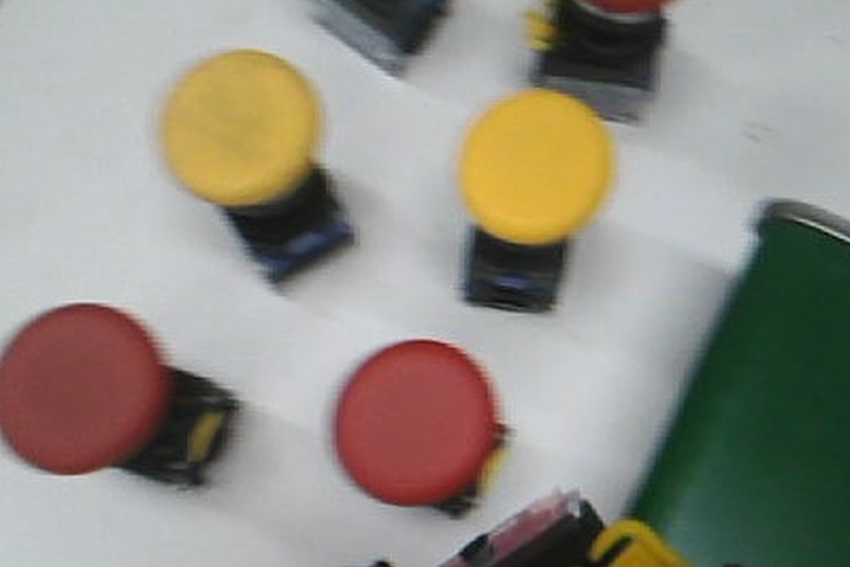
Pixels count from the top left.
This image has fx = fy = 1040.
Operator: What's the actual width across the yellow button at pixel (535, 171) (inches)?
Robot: 1.4 inches
